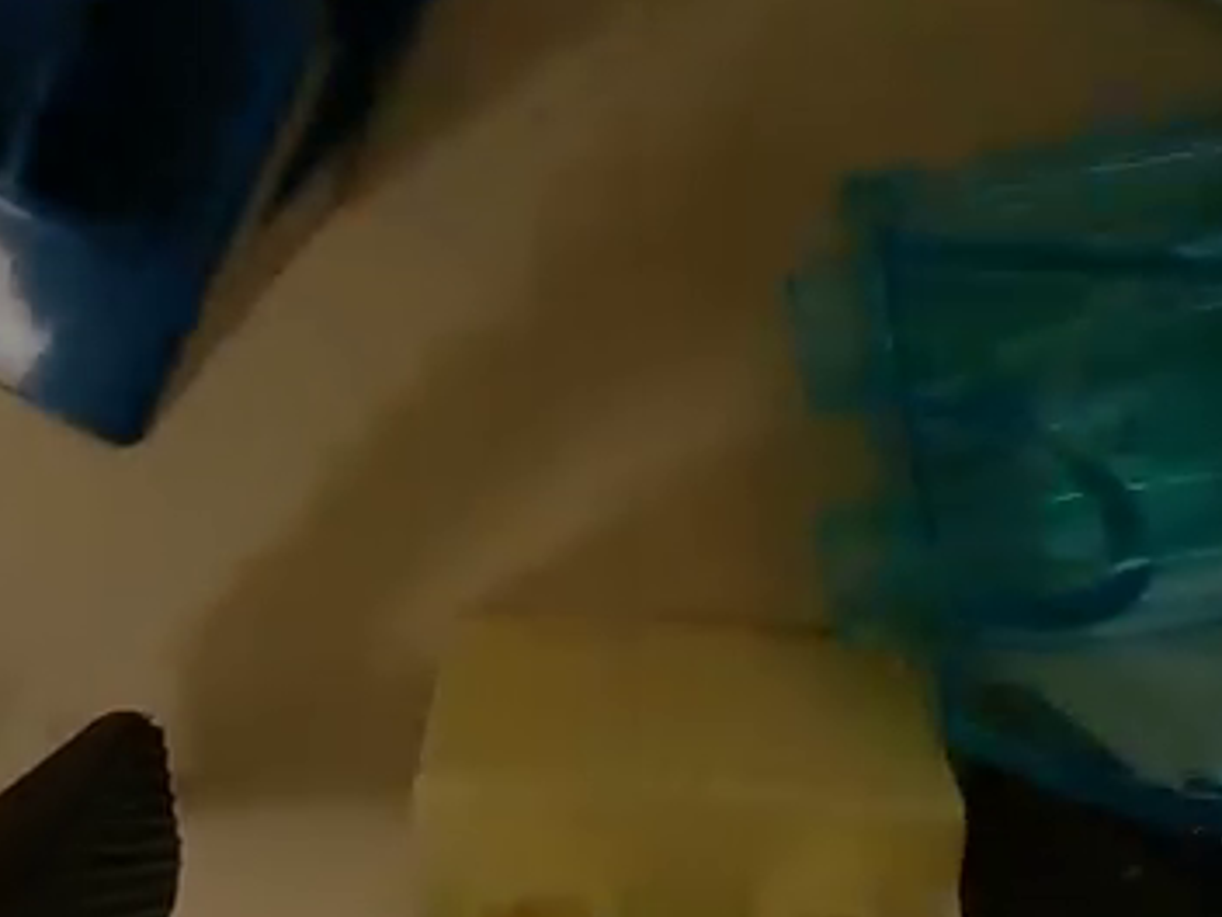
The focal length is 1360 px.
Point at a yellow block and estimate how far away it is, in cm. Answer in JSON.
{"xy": [689, 831], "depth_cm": 7.8}
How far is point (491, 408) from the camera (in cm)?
9.2
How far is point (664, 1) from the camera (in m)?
0.084
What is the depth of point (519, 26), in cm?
8.5
